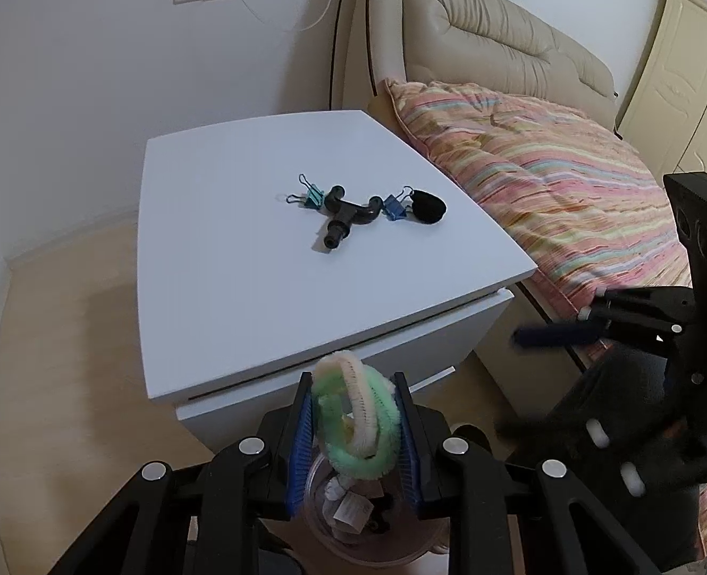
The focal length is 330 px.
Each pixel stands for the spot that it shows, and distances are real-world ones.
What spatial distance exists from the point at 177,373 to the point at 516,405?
2.173ft

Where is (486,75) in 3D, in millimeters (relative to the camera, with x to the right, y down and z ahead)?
(388, -630, 762)

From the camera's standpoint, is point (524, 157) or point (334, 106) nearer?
point (524, 157)

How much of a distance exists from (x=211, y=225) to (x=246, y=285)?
0.079 m

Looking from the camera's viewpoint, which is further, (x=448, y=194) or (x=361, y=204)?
(x=448, y=194)

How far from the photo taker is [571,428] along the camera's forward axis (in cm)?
10.9

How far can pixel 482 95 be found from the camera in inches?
27.30

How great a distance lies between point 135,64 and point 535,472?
1064mm

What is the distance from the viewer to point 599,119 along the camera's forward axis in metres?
1.096

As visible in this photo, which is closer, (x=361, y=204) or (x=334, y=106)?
(x=361, y=204)

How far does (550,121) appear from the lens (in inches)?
30.80

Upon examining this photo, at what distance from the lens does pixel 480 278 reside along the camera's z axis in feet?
0.876

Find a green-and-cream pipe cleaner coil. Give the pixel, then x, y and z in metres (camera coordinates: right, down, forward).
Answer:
(358, 424), at (0.001, 0.040, 0.090)

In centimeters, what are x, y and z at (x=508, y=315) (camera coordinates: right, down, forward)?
(29.1, 5.0, 56.3)

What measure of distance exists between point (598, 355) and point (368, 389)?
18.66 inches

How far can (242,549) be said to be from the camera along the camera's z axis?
0.044m

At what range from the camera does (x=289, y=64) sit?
82.0 centimetres

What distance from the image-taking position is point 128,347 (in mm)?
663
